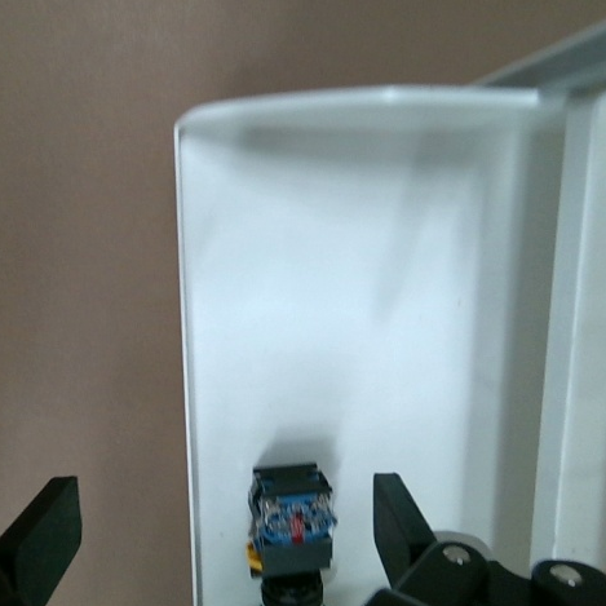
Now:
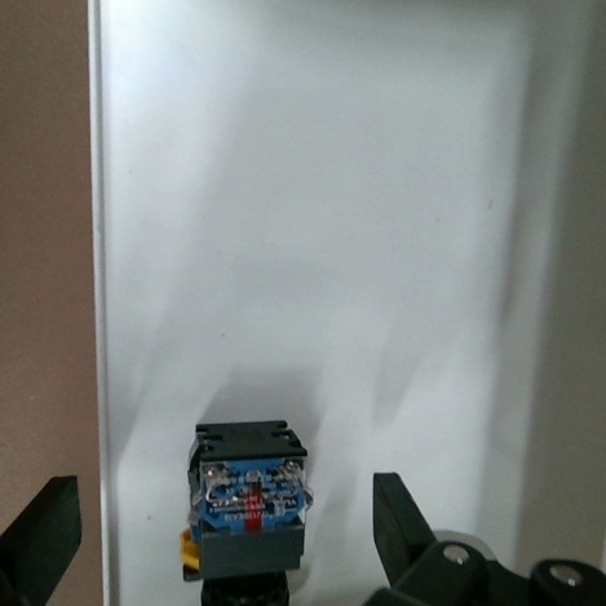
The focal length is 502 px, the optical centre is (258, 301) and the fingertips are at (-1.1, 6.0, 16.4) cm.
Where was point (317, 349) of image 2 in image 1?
[336, 411]
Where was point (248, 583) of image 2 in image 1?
[295, 578]
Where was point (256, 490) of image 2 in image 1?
[298, 515]
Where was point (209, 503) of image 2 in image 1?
[267, 525]
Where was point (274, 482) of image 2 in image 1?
[310, 510]
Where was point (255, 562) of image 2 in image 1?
[299, 564]
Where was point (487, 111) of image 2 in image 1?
[453, 242]
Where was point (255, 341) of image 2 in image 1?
[292, 408]
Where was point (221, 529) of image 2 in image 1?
[276, 543]
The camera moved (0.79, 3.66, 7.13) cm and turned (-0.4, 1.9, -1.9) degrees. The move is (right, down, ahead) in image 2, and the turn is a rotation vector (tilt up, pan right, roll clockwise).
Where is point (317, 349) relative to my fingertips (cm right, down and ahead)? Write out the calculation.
Match in image 1: (336, 411)
Lens distortion: small
With the camera's turn undone = (336, 411) rotated by (0.4, -1.9, 1.9) degrees = (315, 409)
Shift in y = 409 − 349 = 60 px
Pixels from centre = 409 − 301 = 108 px
Depth = (focal length × move down − pixels from centre × move ahead) ÷ shift = (502 × 3.66 − 108 × 7.13) ÷ 60 = (1837.32 − 770.04) ÷ 60 = 1067.28 ÷ 60 = 17.8 cm
Right of the camera = (x − centre x) × depth ÷ focal length = (317 − 258) × 17.8 ÷ 502 = 2.1 cm
Down from the camera = (y − centre y) × depth ÷ focal length = (349 − 301) × 17.8 ÷ 502 = 1.7 cm
Offset = (right, down, depth) − fingertips = (2.1, 1.7, 17.8) − (-1.1, 6.0, 16.4) = (3.2, -4.3, 1.4) cm
If I closed now, would that point be between the fingertips? no
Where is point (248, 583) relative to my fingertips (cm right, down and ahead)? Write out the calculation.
Match in image 1: (295, 578)
Lens distortion: small
With the camera's turn undone = (295, 578) rotated by (0.4, -1.9, 1.9) degrees = (269, 574)
Shift in x = 269 − 248 = 21 px
Pixels from centre = 269 − 258 = 11 px
Depth = (focal length × move right − pixels from centre × move ahead) ÷ shift = (502 × 0.79 − 11 × 7.13) ÷ 21 = (396.58 − 78.43) ÷ 21 = 318.15 ÷ 21 = 15.1 cm
Right of the camera = (x − centre x) × depth ÷ focal length = (248 − 258) × 15.1 ÷ 502 = -0.3 cm
Down from the camera = (y − centre y) × depth ÷ focal length = (583 − 301) × 15.1 ÷ 502 = 8.5 cm
Offset = (right, down, depth) − fingertips = (-0.3, 8.5, 15.1) − (-1.1, 6.0, 16.4) = (0.8, 2.5, -1.3) cm
If I closed now, would that point be between the fingertips? no
